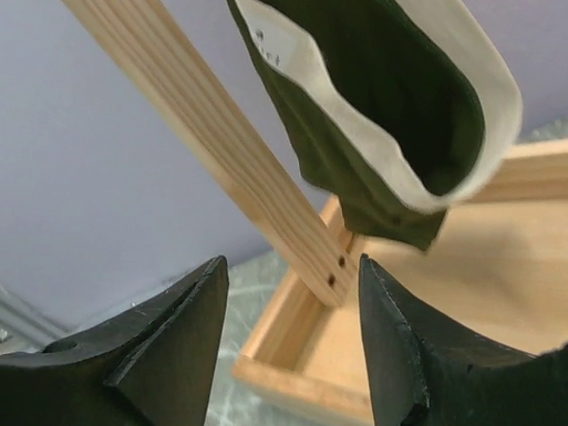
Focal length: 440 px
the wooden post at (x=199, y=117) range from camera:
29.4 centimetres
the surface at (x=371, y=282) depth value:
12.0 centimetres
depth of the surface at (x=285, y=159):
48.0 centimetres
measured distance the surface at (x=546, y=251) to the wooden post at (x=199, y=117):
26.6 centimetres
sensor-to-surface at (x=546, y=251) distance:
31.0 centimetres
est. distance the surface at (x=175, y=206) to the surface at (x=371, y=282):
43.9 centimetres
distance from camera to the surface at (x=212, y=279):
12.7 centimetres
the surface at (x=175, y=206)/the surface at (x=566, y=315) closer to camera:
the surface at (x=566, y=315)
